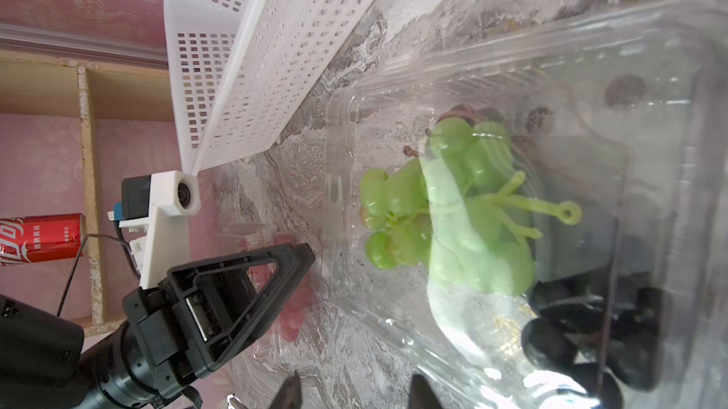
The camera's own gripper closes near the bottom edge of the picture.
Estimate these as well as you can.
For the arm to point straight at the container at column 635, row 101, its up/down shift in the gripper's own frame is 0.059 metres up.
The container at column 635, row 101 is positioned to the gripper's right.
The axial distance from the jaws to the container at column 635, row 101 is 0.080 metres.
